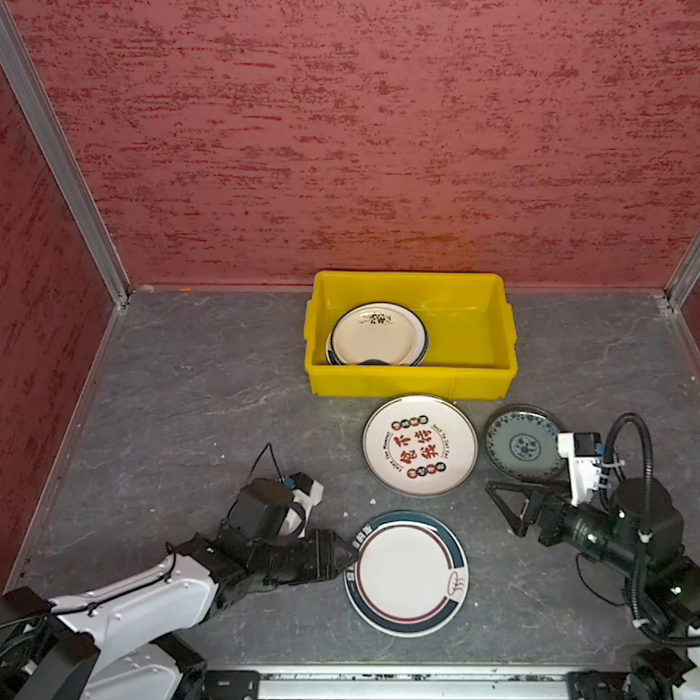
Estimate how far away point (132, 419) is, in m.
1.040
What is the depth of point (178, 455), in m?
0.994
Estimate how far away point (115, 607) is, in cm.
50.4
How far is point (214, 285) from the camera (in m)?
1.289
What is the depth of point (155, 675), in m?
0.607
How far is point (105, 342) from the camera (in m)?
1.219
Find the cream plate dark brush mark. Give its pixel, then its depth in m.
(366, 333), 1.112 m
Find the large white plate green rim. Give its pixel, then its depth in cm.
(411, 576), 85.6 cm
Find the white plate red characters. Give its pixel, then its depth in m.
(421, 445), 1.004 m
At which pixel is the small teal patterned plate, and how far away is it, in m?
(521, 443), 1.010 m
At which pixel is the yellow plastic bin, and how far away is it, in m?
(472, 332), 1.150 m
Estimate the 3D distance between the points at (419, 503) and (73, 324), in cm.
72.9
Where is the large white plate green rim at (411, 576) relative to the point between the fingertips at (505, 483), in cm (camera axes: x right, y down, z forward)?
-12.8, 14.8, 4.8
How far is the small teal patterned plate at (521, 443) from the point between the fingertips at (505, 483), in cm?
21.6
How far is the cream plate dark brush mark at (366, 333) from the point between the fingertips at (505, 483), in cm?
42.1
